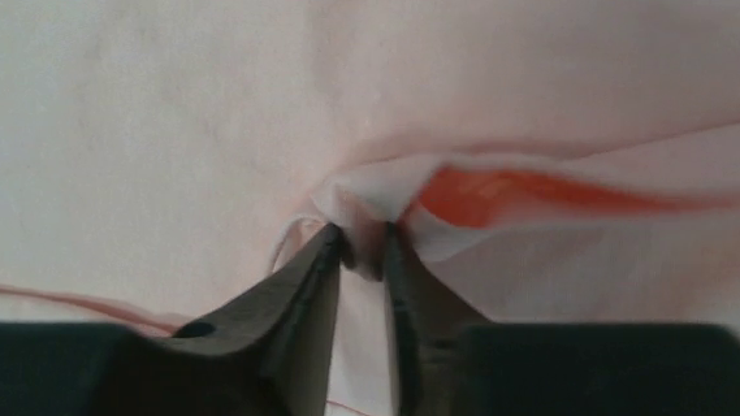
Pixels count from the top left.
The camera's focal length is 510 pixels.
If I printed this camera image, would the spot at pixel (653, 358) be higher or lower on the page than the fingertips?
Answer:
Lower
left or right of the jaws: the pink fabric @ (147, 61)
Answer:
Left
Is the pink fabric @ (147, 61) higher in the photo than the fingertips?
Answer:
Yes
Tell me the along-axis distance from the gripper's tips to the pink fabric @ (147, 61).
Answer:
4.6 centimeters
